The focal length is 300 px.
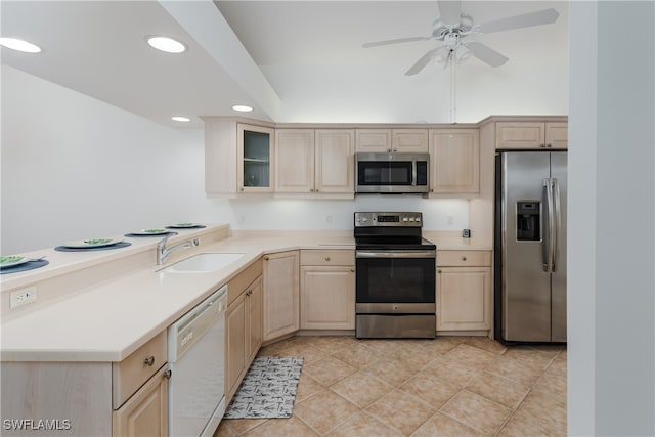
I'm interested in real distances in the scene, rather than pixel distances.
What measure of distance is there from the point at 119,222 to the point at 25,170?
3.92ft

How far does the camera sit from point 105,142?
136 inches

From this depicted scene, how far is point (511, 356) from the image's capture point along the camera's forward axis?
2.61 m

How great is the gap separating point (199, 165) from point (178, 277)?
2080 millimetres

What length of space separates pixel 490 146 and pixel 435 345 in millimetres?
1956

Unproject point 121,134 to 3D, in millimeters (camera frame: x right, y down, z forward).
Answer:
(-2368, -964, 3467)

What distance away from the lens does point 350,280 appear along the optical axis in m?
2.92

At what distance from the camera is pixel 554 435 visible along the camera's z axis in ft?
5.62

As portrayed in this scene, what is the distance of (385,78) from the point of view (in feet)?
11.4

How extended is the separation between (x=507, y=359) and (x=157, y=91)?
3.54 metres

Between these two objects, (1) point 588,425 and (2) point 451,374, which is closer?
(1) point 588,425

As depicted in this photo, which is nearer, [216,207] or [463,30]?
[463,30]

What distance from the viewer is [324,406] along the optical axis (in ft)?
6.42

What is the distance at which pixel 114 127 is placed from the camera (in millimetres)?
3461

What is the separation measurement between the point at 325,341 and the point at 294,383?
2.40ft

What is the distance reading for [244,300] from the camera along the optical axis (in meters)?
2.13

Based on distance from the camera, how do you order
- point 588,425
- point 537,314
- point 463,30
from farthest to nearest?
point 537,314 → point 463,30 → point 588,425

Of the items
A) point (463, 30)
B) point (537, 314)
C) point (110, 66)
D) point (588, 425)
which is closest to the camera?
point (588, 425)

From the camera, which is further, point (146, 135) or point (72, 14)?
point (146, 135)

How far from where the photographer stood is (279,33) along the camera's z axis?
8.93 feet

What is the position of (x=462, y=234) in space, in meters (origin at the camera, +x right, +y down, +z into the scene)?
(1.54, 0.19, 3.45)

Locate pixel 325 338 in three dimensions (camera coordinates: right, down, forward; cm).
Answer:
(-2, 117, 296)

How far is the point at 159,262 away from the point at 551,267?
3.21 metres
